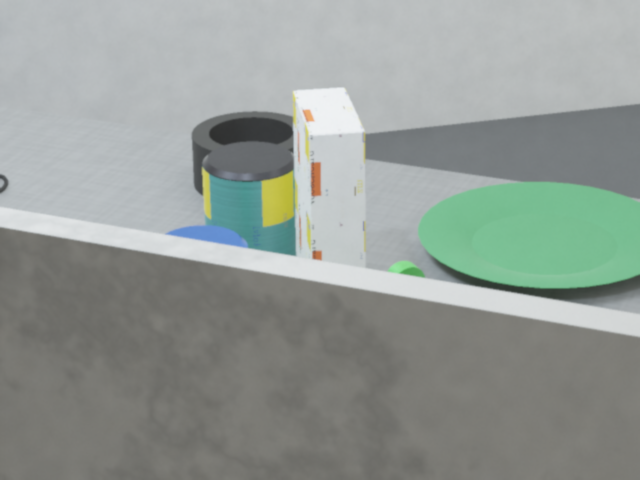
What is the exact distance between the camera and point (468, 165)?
386.5 centimetres

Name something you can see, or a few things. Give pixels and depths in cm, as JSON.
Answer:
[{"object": "plate", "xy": [536, 234], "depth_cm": 155.6}]

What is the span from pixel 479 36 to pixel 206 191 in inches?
104.00

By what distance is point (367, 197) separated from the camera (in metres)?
1.642

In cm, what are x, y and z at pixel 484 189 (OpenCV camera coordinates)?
(14.4, -4.4, 161.8)

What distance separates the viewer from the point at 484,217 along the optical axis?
1.583 meters

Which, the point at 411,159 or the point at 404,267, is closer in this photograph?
the point at 404,267

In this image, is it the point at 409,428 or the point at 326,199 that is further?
the point at 326,199

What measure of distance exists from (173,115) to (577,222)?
94.42 inches

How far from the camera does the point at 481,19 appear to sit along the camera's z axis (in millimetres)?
3995

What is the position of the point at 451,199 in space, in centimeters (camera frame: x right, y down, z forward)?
(11.3, -3.5, 159.9)

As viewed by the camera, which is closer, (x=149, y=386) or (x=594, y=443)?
(x=594, y=443)

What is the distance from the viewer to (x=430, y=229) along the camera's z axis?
154.6cm

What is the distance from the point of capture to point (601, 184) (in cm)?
376.4

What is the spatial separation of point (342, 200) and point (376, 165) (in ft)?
1.293

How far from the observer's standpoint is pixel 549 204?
5.256ft

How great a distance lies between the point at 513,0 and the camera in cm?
399.6

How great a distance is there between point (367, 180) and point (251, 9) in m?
2.224
